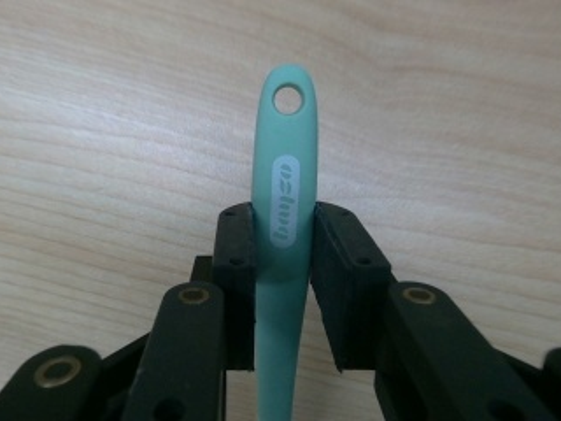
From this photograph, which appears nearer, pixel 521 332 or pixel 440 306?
pixel 440 306

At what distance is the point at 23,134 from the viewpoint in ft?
0.49

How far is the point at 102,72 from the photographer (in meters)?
0.15

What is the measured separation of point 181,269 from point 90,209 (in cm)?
4.5

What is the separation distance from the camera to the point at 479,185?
159 mm

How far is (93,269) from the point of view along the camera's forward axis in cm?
14.9

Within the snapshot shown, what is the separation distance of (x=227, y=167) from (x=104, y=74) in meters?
0.06

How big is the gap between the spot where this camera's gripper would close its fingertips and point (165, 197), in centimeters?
6.2

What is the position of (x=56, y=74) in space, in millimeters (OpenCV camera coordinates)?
(-93, -57, 151)

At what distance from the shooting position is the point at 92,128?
151 mm

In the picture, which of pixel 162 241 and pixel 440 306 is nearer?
pixel 440 306

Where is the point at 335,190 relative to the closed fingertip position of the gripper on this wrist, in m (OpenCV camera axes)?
(0.022, -0.015, 0.043)

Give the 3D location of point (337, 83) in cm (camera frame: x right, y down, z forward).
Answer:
(2.3, -5.2, 15.7)

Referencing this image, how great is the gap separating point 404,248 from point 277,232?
7.9cm

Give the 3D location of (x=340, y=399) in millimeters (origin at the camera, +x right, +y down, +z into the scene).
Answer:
(24, 75, 154)

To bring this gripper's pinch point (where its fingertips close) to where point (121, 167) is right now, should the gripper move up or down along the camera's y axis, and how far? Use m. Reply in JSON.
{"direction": "up", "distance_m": 0.024}

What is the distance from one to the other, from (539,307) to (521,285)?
0.01 m

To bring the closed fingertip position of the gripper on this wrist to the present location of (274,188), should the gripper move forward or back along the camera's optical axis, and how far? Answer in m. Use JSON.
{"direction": "back", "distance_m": 0.018}

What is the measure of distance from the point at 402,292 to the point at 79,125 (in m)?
0.14

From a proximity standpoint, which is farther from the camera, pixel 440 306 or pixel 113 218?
pixel 113 218

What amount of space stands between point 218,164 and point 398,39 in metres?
0.09

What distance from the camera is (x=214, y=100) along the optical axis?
15.4 cm

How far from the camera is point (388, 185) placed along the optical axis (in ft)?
0.52

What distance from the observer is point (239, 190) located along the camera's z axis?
154mm

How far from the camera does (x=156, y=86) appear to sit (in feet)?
0.50
